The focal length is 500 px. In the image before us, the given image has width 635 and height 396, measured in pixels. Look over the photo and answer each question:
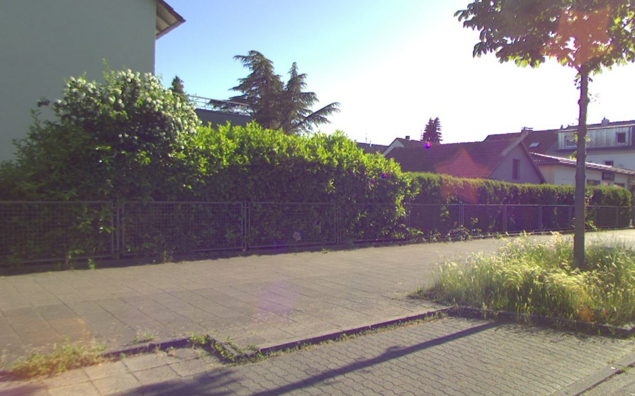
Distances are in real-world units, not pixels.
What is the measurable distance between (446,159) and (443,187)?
46.1ft

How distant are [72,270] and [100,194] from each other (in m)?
1.38

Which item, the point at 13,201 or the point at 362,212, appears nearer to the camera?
the point at 13,201

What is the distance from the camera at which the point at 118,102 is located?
27.6 ft

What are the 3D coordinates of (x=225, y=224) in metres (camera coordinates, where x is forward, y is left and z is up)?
(9.94, 1.81, -0.50)

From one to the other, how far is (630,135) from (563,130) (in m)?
6.84

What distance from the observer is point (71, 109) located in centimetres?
879

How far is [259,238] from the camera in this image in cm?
1054

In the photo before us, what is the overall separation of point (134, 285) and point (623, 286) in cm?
656

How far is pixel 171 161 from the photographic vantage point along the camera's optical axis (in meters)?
9.25

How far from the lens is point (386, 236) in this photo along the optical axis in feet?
42.3

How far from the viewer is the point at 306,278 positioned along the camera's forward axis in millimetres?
7636

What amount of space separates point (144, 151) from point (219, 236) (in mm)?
2205

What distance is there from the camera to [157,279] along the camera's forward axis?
7187mm

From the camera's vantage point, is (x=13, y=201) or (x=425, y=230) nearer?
(x=13, y=201)

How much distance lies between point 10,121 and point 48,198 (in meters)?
4.87

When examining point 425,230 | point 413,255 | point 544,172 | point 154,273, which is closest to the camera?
point 154,273

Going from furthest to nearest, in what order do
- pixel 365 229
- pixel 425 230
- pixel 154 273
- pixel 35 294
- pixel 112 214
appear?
pixel 425 230, pixel 365 229, pixel 112 214, pixel 154 273, pixel 35 294

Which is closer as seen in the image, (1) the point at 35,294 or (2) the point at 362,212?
(1) the point at 35,294

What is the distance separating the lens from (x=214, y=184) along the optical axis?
9.73m

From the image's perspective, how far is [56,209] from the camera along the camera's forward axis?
808 centimetres

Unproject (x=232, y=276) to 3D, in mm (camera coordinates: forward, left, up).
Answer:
(7577, 1287, -1149)

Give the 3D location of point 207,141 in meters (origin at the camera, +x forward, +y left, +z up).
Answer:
(9.90, 2.16, 1.06)
